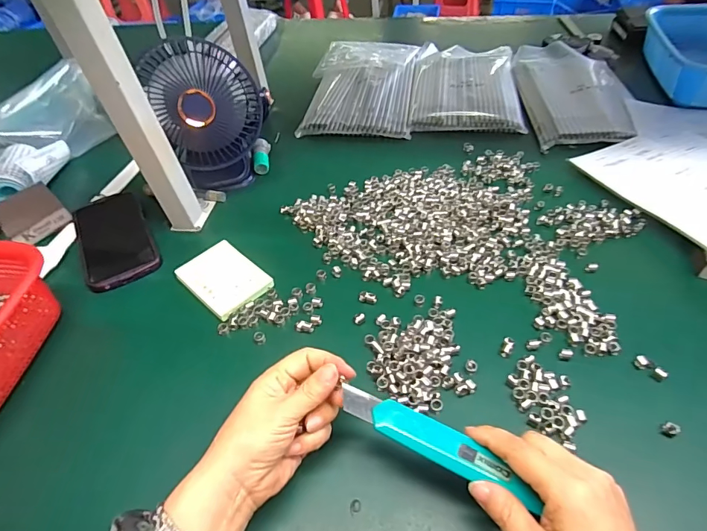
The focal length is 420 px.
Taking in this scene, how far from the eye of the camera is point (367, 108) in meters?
0.713

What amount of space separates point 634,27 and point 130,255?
1.047 meters

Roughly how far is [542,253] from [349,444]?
29.5 centimetres

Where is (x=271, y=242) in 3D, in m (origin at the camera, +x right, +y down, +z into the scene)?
(-0.100, -0.028, 0.528)

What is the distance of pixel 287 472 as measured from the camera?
1.003ft

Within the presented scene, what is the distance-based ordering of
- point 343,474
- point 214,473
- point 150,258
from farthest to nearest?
point 150,258 → point 343,474 → point 214,473

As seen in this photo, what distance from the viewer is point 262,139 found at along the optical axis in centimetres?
66.2

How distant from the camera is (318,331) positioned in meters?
0.428

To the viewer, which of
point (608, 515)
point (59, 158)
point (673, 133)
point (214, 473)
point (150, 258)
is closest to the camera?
point (608, 515)

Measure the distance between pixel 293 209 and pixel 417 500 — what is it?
37.2 centimetres

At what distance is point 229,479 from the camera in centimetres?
27.3

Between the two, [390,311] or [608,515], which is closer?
[608,515]

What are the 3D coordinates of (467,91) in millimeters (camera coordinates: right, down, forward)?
(204, -310, 729)

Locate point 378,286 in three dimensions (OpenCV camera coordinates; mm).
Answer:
(29, 23, 457)

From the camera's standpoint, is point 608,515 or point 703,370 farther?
point 703,370

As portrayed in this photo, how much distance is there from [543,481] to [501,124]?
56.9cm

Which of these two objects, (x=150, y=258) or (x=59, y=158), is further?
(x=59, y=158)

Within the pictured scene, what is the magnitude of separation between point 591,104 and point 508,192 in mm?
282

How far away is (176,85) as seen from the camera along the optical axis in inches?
20.84

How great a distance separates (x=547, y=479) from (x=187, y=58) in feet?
1.878

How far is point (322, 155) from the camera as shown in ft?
2.203

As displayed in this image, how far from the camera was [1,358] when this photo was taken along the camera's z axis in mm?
404

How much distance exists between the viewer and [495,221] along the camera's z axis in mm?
500
